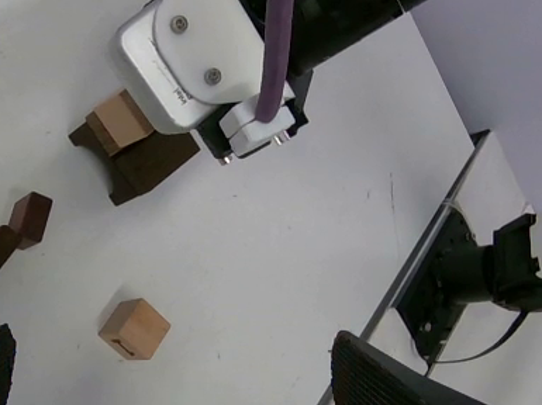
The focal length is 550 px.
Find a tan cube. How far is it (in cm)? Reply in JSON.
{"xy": [134, 329], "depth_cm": 36.0}
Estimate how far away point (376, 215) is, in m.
0.595
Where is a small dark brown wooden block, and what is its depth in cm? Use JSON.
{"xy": [31, 210], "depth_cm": 32.9}
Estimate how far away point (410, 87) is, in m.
0.680
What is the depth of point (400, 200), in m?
0.629
